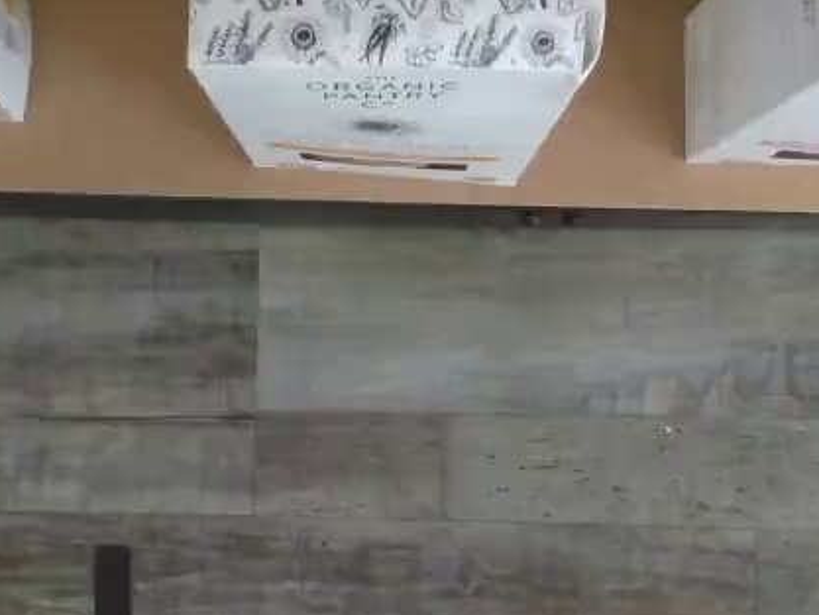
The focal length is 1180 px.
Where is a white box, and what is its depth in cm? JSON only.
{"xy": [399, 24], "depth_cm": 35.0}
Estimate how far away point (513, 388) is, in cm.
59.5
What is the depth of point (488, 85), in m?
0.369
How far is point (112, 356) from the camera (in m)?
0.607
